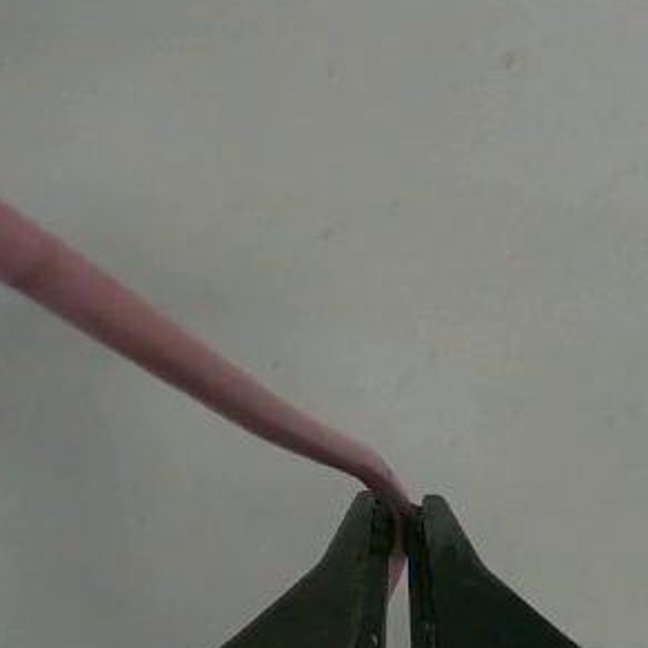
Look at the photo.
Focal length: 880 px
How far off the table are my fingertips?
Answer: approx. 15.1 cm
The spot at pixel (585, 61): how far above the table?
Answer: approx. 0.0 cm
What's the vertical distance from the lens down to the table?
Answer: approx. 28.1 cm
